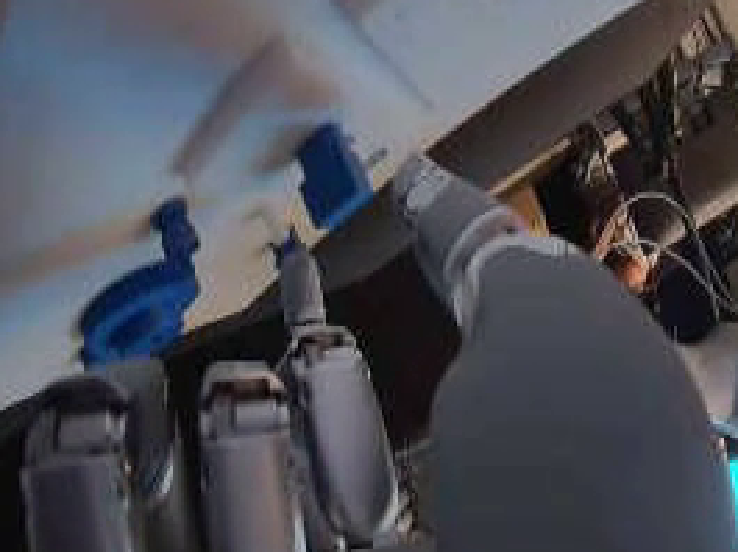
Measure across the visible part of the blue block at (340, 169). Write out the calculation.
Real span ≈ 2.3 cm
Opposite edges: (302, 189), (361, 159)
Apparent span = sqrt((361 - 302)^2 + (189 - 159)^2) = 66 px
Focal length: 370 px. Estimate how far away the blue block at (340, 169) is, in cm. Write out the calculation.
Depth = focal length * real span / apparent span = 370 * 2.3 / 66 = 12.9 cm
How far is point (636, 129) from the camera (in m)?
0.58
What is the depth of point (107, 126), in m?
0.07
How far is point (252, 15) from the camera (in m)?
0.07
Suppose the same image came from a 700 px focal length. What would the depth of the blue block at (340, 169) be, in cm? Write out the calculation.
Depth = focal length * real span / apparent span = 700 * 2.3 / 66 = 24.4 cm
